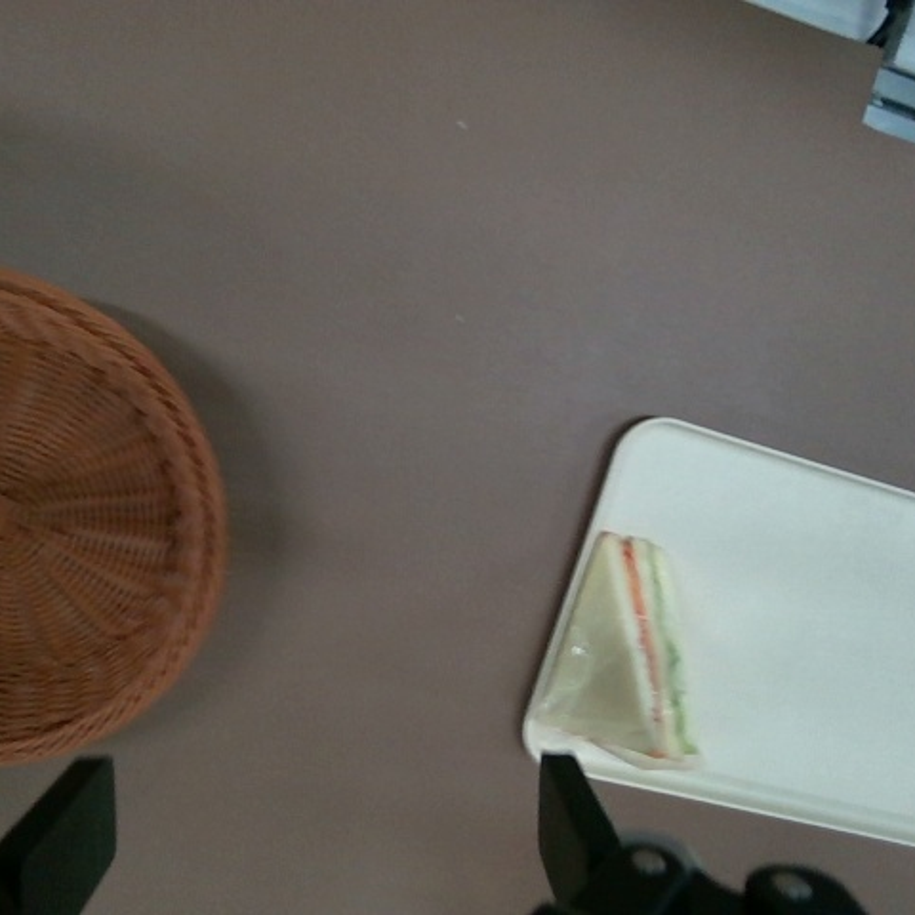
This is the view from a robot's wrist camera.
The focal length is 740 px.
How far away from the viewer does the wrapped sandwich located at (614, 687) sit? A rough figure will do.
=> approx. 53 centimeters
